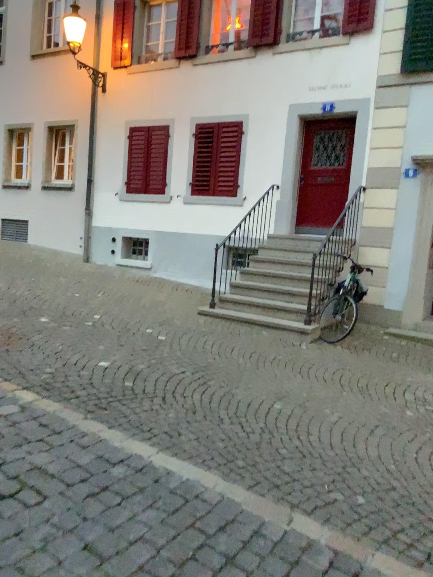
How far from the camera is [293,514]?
252 cm

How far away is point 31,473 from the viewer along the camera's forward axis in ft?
8.03

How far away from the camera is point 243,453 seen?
3.12 m

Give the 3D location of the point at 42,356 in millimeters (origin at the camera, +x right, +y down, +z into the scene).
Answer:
(-1584, 678, 4383)

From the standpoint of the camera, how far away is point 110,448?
288cm

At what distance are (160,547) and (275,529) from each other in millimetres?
611

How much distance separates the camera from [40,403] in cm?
336

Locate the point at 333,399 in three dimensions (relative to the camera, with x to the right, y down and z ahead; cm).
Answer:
(108, 107, 438)

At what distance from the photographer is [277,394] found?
4.30 meters

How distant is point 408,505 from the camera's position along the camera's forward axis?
2781 mm

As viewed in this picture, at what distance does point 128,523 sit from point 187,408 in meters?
1.55

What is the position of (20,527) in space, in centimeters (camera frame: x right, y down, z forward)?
(-83, 104, 202)

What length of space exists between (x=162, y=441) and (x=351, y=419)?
1705mm

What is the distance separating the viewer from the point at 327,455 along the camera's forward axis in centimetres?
326

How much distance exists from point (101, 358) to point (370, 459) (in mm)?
2558

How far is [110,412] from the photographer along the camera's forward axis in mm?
3414
